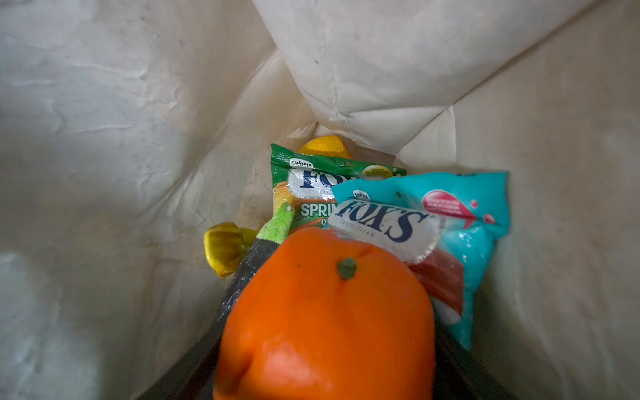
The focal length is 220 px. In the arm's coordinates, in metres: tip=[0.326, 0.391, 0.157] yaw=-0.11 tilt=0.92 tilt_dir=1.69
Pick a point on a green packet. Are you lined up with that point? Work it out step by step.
Green packet: pixel (312, 187)
Where the gripper would land, going straight down: (325, 322)
Gap right in the image ≈ -0.032 m
Gap up in the image ≈ 0.094 m
Image right, in the arm's axes = (cos(yaw), sin(yaw)) = (cos(-0.11), sin(-0.11)) = (0.994, -0.110)
Image up, in the arm's axes = (-sin(yaw), cos(yaw)) = (0.110, 0.994)
Move = gap right × image right + gap up × image up = -0.032 × (0.994, -0.110) + 0.094 × (0.110, 0.994) = (-0.021, 0.097) m
Goal = tip + move = (0.326, 0.391) + (-0.021, 0.097) = (0.305, 0.488) m
Length of the move = √((-0.021)² + 0.097²) = 0.099 m
Lined up (within 0.02 m)? 0.099 ≥ 0.02, so no
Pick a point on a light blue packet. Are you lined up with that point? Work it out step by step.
Light blue packet: pixel (479, 222)
Where the gripper would land, going straight down: (325, 322)
Gap right in the image ≈ 0.064 m
Gap up in the image ≈ 0.033 m
Image right, in the arm's axes = (cos(yaw), sin(yaw)) = (cos(-0.11), sin(-0.11)) = (0.994, -0.110)
Image up, in the arm's axes = (-sin(yaw), cos(yaw)) = (0.110, 0.994)
Move = gap right × image right + gap up × image up = 0.064 × (0.994, -0.110) + 0.033 × (0.110, 0.994) = (0.067, 0.026) m
Goal = tip + move = (0.326, 0.391) + (0.067, 0.026) = (0.393, 0.417) m
Length of the move = √(0.067² + 0.026²) = 0.072 m
Lined up (within 0.02 m)? 0.072 ≥ 0.02, so no
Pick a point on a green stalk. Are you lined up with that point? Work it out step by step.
Green stalk: pixel (277, 226)
Where the gripper would land, going straight down: (325, 322)
Gap right in the image ≈ -0.049 m
Gap up in the image ≈ 0.055 m
Image right, in the arm's axes = (cos(yaw), sin(yaw)) = (cos(-0.11), sin(-0.11)) = (0.994, -0.110)
Image up, in the arm's axes = (-sin(yaw), cos(yaw)) = (0.110, 0.994)
Move = gap right × image right + gap up × image up = -0.049 × (0.994, -0.110) + 0.055 × (0.110, 0.994) = (-0.043, 0.060) m
Goal = tip + move = (0.326, 0.391) + (-0.043, 0.060) = (0.283, 0.451) m
Length of the move = √((-0.043)² + 0.060²) = 0.074 m
Lined up (within 0.02 m)? 0.074 ≥ 0.02, so no
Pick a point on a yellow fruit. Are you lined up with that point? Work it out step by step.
Yellow fruit: pixel (222, 245)
Where the gripper would land, going straight down: (325, 322)
Gap right in the image ≈ -0.089 m
Gap up in the image ≈ 0.042 m
Image right, in the arm's axes = (cos(yaw), sin(yaw)) = (cos(-0.11), sin(-0.11)) = (0.994, -0.110)
Image up, in the arm's axes = (-sin(yaw), cos(yaw)) = (0.110, 0.994)
Move = gap right × image right + gap up × image up = -0.089 × (0.994, -0.110) + 0.042 × (0.110, 0.994) = (-0.084, 0.052) m
Goal = tip + move = (0.326, 0.391) + (-0.084, 0.052) = (0.242, 0.443) m
Length of the move = √((-0.084)² + 0.052²) = 0.099 m
Lined up (within 0.02 m)? 0.099 ≥ 0.02, so no
